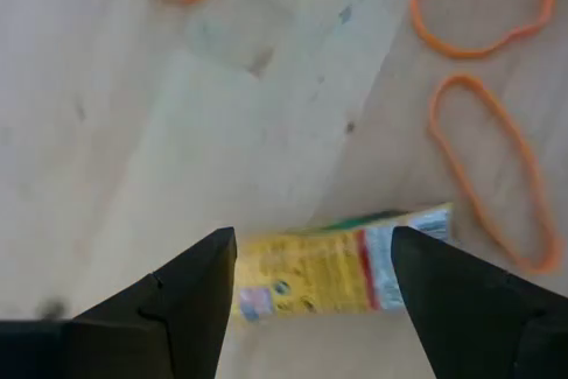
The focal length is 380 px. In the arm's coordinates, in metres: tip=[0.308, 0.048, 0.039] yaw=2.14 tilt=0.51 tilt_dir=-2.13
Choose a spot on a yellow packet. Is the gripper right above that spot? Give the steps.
Yellow packet: at (342, 267)
Where the gripper would land: (329, 232)
Error right in the picture ≈ 0.005 m
Error up in the picture ≈ -0.013 m
Picture right, in the arm's axes = (cos(yaw), sin(yaw)) = (cos(2.14), sin(2.14)) = (-0.539, 0.842)
Picture up, in the arm's axes = (-sin(yaw), cos(yaw)) = (-0.842, -0.539)
Move = error right × picture right + error up × picture up = 0.005 × (-0.539, 0.842) + (-0.013) × (-0.842, -0.539) = (0.008, 0.011) m
Target = tip + move = (0.308, 0.048) + (0.008, 0.011) = (0.316, 0.059) m
Distance to move = √(0.008² + 0.011²) = 0.014 m
Lined up (within 0.02 m)? 0.014 < 0.02, so yes
